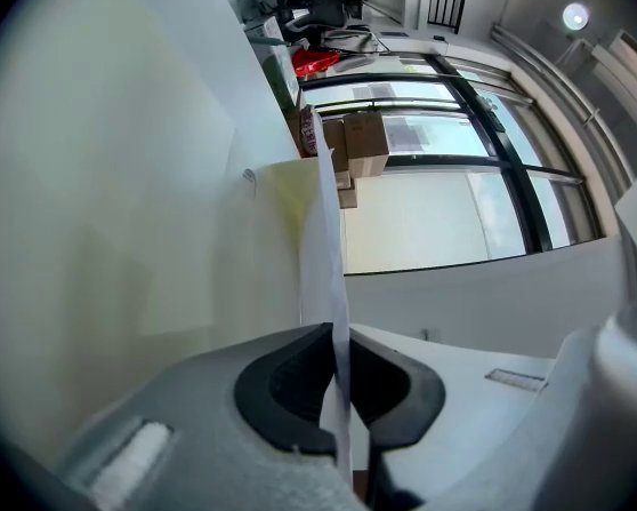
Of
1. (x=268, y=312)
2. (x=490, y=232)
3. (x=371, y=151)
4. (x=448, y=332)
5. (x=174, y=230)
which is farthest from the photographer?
(x=490, y=232)

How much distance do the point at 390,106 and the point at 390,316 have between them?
2031mm

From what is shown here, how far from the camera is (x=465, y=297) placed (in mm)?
784

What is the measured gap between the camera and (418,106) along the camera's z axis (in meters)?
1.32

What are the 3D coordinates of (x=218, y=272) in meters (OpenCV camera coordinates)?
(-0.059, 0.011, 0.096)

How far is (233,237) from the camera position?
110mm

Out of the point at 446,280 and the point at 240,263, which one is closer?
the point at 240,263

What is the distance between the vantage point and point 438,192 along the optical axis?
121.6 centimetres

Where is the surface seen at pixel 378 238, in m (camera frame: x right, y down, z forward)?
(0.456, -0.128, 1.256)

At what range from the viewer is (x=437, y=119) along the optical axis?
129.8 centimetres

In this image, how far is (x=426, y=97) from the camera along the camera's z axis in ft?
4.33

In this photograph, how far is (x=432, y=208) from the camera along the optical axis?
1.21 metres

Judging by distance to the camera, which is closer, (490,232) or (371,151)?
(371,151)

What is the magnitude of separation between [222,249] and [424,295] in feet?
3.29

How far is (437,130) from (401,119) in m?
0.41

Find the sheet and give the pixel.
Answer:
[329, 250]

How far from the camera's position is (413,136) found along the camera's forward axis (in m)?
1.31

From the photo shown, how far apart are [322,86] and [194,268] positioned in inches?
108.25
